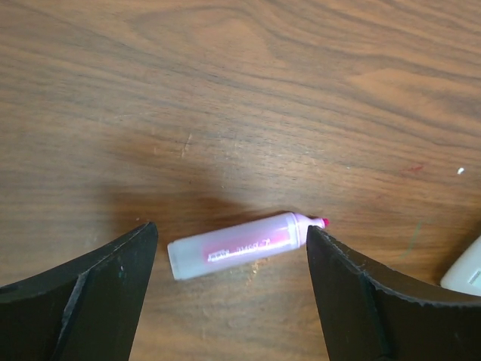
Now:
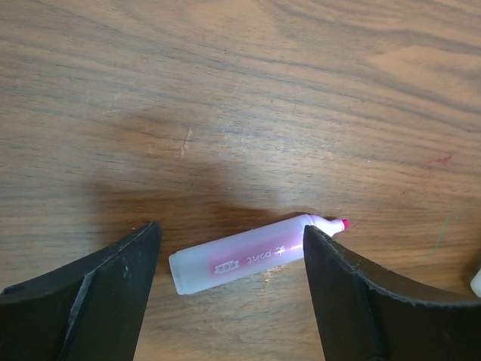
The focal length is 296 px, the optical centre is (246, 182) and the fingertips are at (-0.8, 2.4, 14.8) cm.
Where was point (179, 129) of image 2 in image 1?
[181, 133]
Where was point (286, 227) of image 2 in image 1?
[273, 223]
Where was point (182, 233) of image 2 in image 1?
[180, 225]
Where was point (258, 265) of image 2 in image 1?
[246, 256]
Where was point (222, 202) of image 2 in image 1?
[216, 199]
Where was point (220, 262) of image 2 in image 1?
[213, 251]
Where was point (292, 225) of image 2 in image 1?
[278, 222]
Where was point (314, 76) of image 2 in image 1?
[299, 91]
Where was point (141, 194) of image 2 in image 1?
[145, 188]
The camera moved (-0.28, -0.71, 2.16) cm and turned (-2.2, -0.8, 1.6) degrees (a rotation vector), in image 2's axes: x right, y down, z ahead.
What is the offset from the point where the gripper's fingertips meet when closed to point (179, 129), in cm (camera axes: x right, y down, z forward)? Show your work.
Same point in image 1: (181, 133)
Lens distortion: small
Corrected for the turn = (181, 133) rotated by (2.2, 0.8, -1.6) degrees = (183, 123)
Shift in y = 123 - 129 = -6 px, too small to triangulate
Estimated depth ≈ 14.6 cm
Right of the camera = (x - centre x) * depth / focal length = (179 - 246) * 14.6 / 296 = -3.3 cm
Down from the camera = (y - centre y) * depth / focal length = (129 - 182) * 14.6 / 296 = -2.6 cm
Offset = (right, down, depth) - fingertips = (-3.3, -2.6, 14.6) - (-0.8, 2.4, 14.8) = (-2.5, -5.0, -0.2) cm
Is that point where the fingertips would close? no
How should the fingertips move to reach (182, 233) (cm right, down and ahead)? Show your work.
Same point in image 1: (180, 225)
Lens distortion: small
Corrected for the turn = (180, 225) rotated by (2.2, 0.8, -1.6) degrees = (186, 215)
Shift in y = 215 - 233 = -18 px
Pixels from centre = 215 - 182 = 33 px
Depth = (focal length * move down - pixels from centre * move ahead) / shift = (296 * (-0.71) - 33 * 2.16) / (-18) = (-210.16 - 71.28) / (-18) = -281.44 / (-18) = 15.6 cm
Right of the camera = (x - centre x) * depth / focal length = (182 - 246) * 15.6 / 296 = -3.4 cm
Down from the camera = (y - centre y) * depth / focal length = (233 - 182) * 15.6 / 296 = 2.7 cm
Offset = (right, down, depth) - fingertips = (-3.4, 2.7, 15.6) - (-0.8, 2.4, 14.8) = (-2.6, 0.3, 0.8) cm
Is that point where the fingertips would close? maybe
